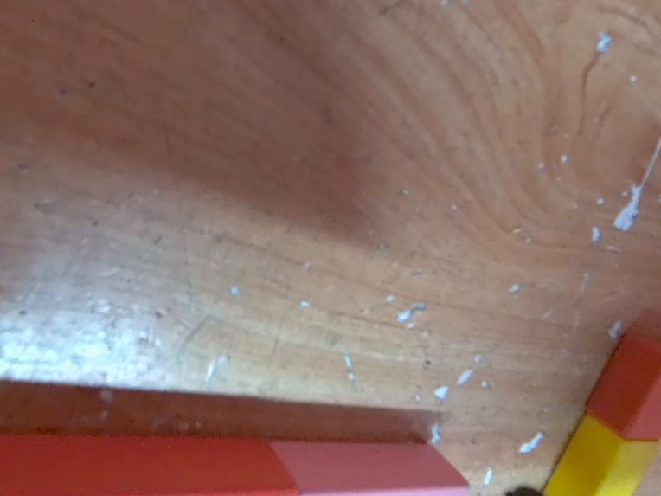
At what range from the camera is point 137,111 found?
0.271ft

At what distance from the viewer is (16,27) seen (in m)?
0.067

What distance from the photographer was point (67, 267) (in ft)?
0.280

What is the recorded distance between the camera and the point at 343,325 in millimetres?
131

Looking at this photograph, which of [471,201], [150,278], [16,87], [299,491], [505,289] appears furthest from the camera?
[505,289]

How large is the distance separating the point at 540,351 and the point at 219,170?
0.129m

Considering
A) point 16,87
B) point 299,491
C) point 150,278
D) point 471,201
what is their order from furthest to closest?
point 471,201 > point 299,491 > point 150,278 > point 16,87

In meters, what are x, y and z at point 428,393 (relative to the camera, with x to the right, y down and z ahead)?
(0.023, 0.034, 0.163)

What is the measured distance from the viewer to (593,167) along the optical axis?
0.552 ft

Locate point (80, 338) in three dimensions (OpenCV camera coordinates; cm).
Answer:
(-4.2, 1.4, 9.2)

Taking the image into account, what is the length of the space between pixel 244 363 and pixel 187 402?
13 millimetres

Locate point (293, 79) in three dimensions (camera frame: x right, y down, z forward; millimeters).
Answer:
(-7, -27, 98)

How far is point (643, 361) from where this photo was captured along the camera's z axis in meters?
0.216

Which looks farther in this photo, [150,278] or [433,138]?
[433,138]

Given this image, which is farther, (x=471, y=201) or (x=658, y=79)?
(x=658, y=79)

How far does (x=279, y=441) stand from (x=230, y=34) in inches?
3.30

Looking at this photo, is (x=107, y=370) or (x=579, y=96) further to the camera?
(x=579, y=96)

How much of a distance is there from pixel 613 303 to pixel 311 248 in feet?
0.422

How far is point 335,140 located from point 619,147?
3.82 inches

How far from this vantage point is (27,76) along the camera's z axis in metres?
0.070

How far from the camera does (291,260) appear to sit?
114 millimetres

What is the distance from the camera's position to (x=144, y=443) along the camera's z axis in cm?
10.7

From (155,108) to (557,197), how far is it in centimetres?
11.5
